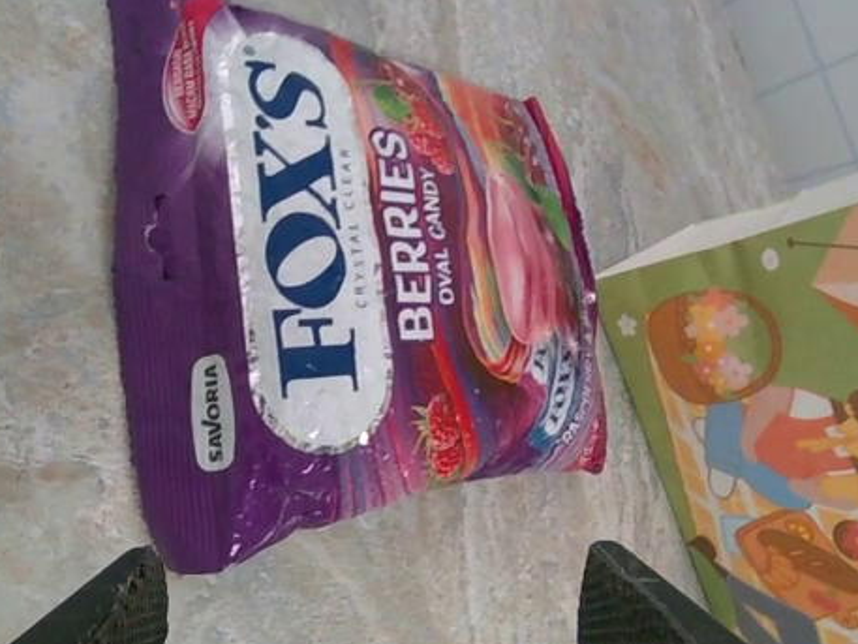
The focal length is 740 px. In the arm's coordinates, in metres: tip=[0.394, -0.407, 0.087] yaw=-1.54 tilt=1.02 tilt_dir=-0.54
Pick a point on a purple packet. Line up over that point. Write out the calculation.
Purple packet: at (348, 271)
Where the gripper would land: (125, 580)
Error right in the picture ≈ 0.030 m
Error up in the picture ≈ 0.066 m
Picture right, in the arm's axes = (cos(yaw), sin(yaw)) = (cos(-1.54), sin(-1.54)) = (0.031, -1.000)
Picture up, in the arm's axes = (-sin(yaw), cos(yaw)) = (1.000, 0.031)
Move = error right × picture right + error up × picture up = 0.030 × (0.031, -1.000) + 0.066 × (1.000, 0.031) = (0.067, -0.028) m
Goal = tip + move = (0.394, -0.407) + (0.067, -0.028) = (0.461, -0.435) m
Distance to move = √(0.067² + (-0.028)²) = 0.073 m
Lined up before moving (within 0.02 m)? 0.073 ≥ 0.02, so no
